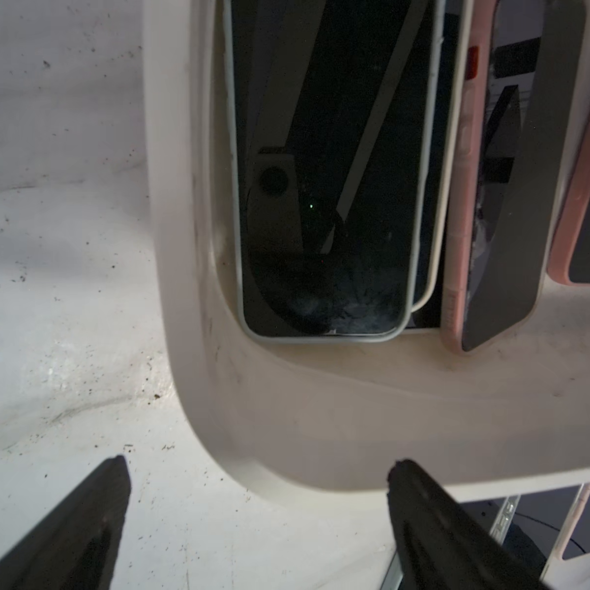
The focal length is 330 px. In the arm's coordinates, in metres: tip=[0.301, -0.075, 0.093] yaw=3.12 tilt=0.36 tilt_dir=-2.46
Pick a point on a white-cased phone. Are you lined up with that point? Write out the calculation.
White-cased phone: at (330, 178)
Spot straight below the gripper: (263, 478)
Gap right in the picture ≈ 0.041 m
Gap up in the picture ≈ 0.080 m
Picture right, in the arm's axes = (cos(yaw), sin(yaw)) = (cos(3.12), sin(3.12)) = (-1.000, 0.022)
Picture up, in the arm's axes = (-sin(yaw), cos(yaw)) = (-0.022, -1.000)
Move = gap right × picture right + gap up × picture up = 0.041 × (-1.000, 0.022) + 0.080 × (-0.022, -1.000) = (-0.043, -0.079) m
Goal = tip + move = (0.301, -0.075) + (-0.043, -0.079) = (0.258, -0.154) m
Distance to move = √((-0.043)² + (-0.079)²) = 0.090 m
Lined up (within 0.02 m)? 0.090 ≥ 0.02, so no
